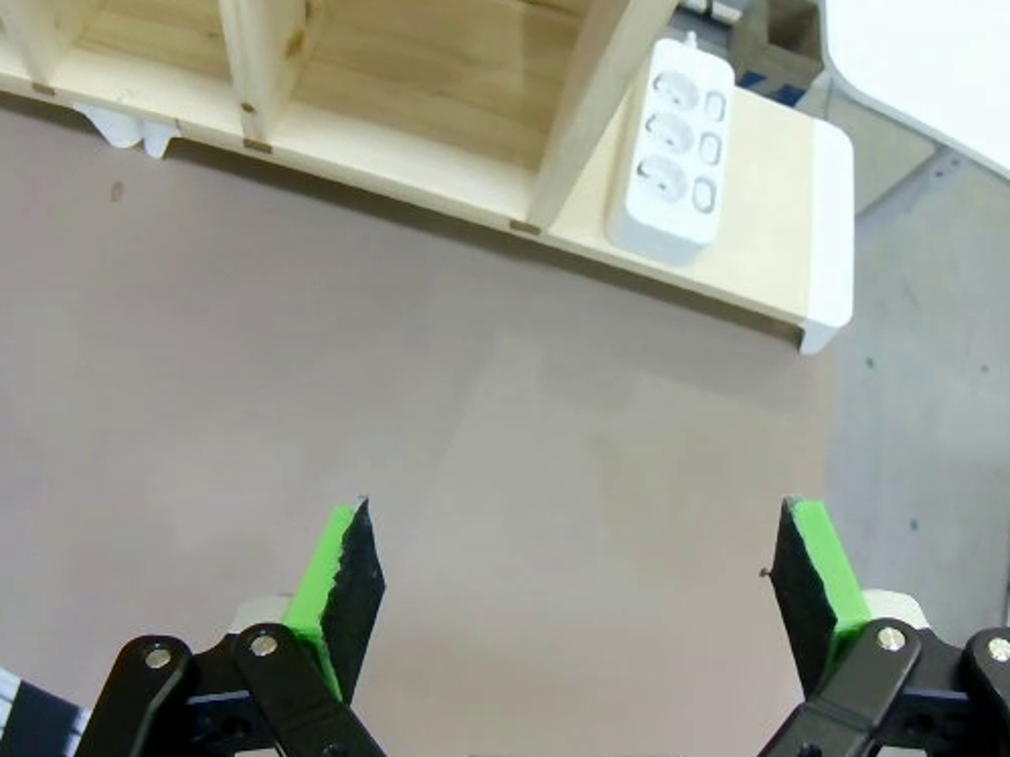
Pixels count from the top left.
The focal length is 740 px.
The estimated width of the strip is 7 centimeters.
